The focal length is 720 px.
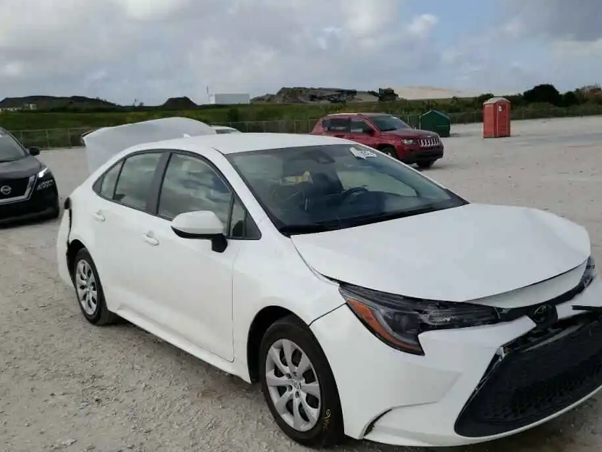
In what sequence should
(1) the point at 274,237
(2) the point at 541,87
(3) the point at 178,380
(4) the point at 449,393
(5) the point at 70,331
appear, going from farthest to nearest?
(2) the point at 541,87
(5) the point at 70,331
(3) the point at 178,380
(1) the point at 274,237
(4) the point at 449,393

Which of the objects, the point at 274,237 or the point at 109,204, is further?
the point at 109,204

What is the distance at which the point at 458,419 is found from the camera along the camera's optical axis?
10.4 feet

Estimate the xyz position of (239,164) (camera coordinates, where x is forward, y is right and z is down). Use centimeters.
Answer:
(459, -39, -38)

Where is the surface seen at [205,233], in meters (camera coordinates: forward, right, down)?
(4.09, -0.53, 0.04)

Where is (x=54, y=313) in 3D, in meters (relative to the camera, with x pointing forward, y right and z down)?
(6.62, -2.22, 0.79)

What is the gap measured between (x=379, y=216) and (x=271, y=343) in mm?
1041

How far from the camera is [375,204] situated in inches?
177

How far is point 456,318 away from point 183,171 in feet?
7.91

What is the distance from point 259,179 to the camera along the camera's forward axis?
446cm

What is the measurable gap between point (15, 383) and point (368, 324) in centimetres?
291

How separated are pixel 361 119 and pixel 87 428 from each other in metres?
17.4

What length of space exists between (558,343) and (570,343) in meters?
0.11

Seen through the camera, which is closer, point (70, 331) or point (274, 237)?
point (274, 237)

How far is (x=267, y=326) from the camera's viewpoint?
13.0 feet

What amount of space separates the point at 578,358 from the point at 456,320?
758 millimetres

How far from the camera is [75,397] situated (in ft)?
15.4

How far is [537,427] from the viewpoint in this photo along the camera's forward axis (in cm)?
386

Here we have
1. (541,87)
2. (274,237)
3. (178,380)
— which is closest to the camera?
(274,237)

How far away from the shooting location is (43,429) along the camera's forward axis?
4.27 m

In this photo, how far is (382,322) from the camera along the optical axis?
3263mm

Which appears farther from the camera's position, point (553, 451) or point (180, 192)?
point (180, 192)

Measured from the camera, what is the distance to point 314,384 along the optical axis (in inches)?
142
